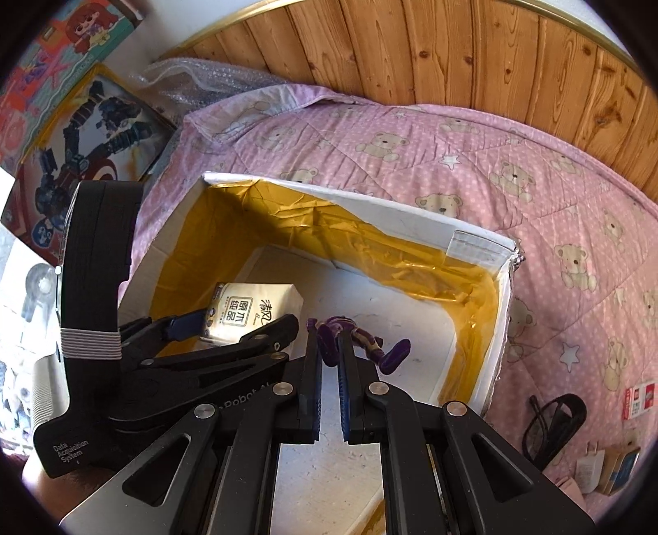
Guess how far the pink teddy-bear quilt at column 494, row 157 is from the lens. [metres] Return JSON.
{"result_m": 0.25}
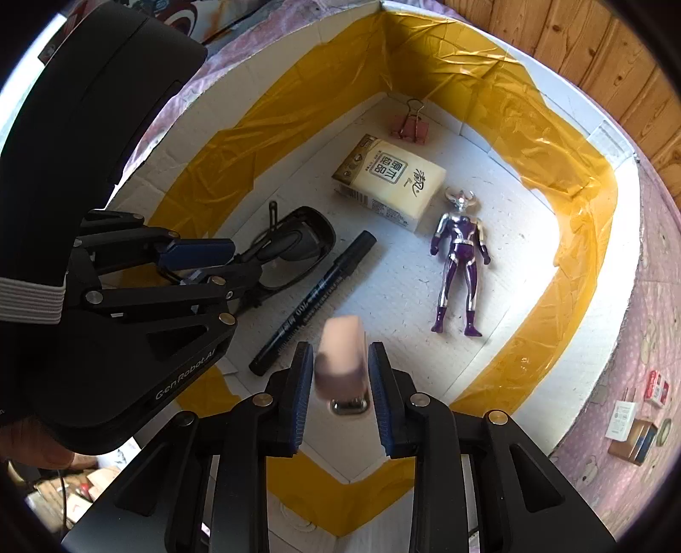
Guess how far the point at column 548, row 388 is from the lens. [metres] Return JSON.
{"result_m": 0.15}
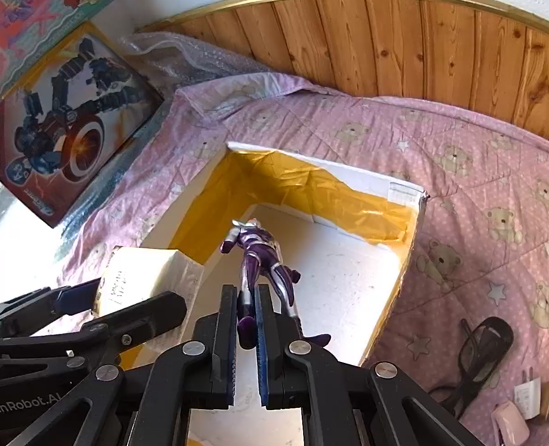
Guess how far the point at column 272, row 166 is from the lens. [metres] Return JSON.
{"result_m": 0.31}
